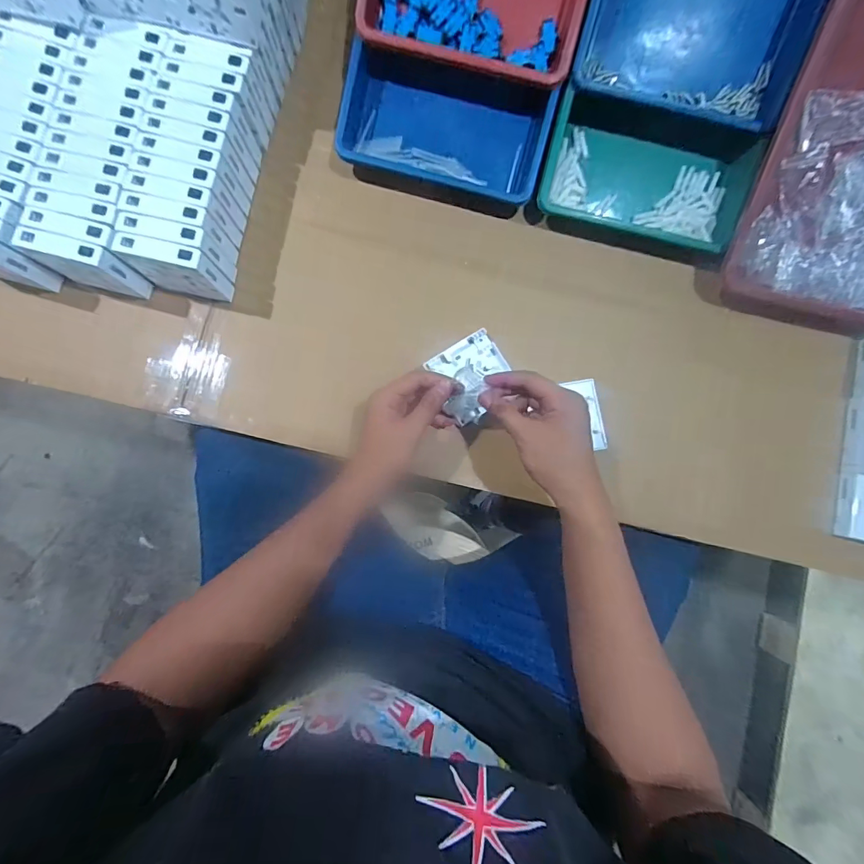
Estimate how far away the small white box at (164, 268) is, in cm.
46.3
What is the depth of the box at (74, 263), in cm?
45.4
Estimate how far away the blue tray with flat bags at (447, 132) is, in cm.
51.9
